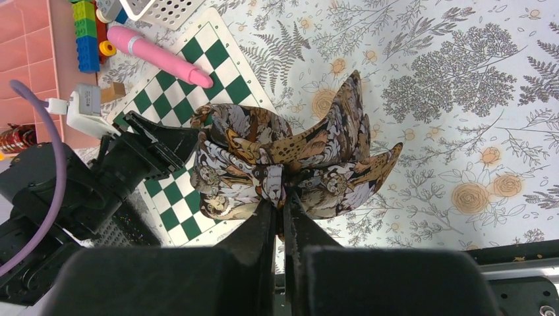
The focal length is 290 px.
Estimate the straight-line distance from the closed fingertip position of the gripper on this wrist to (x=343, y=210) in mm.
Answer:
35

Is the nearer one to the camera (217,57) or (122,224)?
(217,57)

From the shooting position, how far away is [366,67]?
0.385 metres

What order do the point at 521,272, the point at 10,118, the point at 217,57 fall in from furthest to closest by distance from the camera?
the point at 10,118, the point at 217,57, the point at 521,272

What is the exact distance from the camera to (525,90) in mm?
320

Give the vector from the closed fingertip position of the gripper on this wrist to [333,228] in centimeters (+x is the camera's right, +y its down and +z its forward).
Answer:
(7.7, 8.2, 27.3)

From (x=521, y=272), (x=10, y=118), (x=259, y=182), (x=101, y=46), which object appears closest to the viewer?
(x=259, y=182)

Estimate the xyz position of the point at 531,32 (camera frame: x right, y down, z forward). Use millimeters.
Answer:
(277, -143, 313)

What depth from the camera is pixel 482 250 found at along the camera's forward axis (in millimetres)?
350

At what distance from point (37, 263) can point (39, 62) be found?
48.5 centimetres

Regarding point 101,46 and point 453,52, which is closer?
point 453,52

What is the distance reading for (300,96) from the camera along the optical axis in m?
0.425

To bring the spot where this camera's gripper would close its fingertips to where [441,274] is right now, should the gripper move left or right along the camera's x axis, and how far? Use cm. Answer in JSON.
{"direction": "right", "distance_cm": 1.8}

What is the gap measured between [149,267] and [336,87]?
1.310ft

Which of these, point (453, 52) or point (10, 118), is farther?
point (10, 118)

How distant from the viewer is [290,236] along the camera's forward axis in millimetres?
86

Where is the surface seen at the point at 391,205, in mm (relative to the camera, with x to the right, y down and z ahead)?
(149, 61, 387)

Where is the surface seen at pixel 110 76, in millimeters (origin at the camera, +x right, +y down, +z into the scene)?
(-354, -174, 581)

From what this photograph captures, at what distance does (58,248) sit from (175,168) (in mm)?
158

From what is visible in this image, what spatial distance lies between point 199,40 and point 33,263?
38.6 cm

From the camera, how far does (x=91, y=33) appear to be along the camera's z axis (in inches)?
21.18

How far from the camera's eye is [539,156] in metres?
0.320

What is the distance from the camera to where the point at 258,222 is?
98 mm

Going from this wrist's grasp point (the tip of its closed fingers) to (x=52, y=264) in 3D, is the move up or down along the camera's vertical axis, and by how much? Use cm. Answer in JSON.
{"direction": "down", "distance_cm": 9.1}

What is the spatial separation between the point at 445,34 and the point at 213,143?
345mm

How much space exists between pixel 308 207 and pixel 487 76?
1.046 feet

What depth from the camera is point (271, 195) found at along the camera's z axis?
0.127m
